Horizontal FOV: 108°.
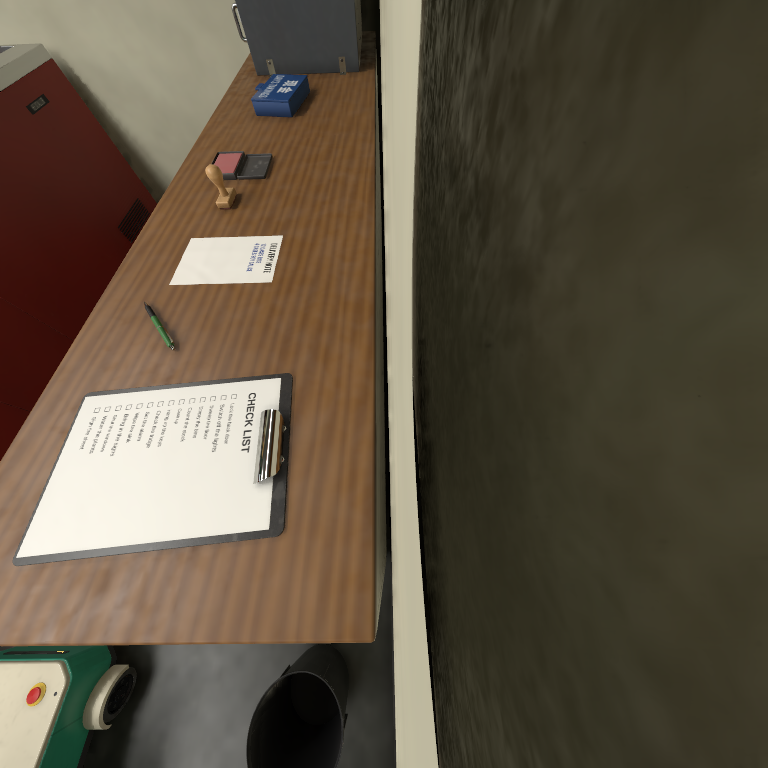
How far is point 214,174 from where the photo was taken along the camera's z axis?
1.958 feet

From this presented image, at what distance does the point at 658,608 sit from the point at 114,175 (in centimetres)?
258.9

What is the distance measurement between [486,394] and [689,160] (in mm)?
254

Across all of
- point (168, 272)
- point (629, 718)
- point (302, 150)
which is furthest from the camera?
point (302, 150)

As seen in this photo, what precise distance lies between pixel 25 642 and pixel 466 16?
3.079ft

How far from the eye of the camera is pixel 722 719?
0.339 feet

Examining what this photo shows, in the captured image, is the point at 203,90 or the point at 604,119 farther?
the point at 203,90

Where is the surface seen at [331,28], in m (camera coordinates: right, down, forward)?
(-0.176, -1.195, 0.934)

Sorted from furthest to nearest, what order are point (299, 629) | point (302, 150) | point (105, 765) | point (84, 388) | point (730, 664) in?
1. point (105, 765)
2. point (302, 150)
3. point (84, 388)
4. point (299, 629)
5. point (730, 664)

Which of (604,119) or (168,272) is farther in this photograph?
(168,272)

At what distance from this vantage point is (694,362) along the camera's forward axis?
0.110 m

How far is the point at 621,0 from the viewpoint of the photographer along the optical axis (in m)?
0.140

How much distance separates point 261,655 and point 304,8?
216.3 cm

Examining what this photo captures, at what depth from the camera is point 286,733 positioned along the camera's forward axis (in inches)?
32.08

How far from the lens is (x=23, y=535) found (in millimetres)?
340

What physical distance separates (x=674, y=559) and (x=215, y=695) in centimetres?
142.4

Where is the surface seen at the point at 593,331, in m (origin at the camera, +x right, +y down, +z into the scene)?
(0.123, -0.031, 0.163)

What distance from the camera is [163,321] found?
1.627 feet

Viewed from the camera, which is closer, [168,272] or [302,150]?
[168,272]

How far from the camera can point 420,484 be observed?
3.607 feet

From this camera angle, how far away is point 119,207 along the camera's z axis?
1.629m

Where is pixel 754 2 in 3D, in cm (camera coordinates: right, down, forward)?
(12.0, -12.4, 9.0)

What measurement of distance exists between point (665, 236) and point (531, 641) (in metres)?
0.316
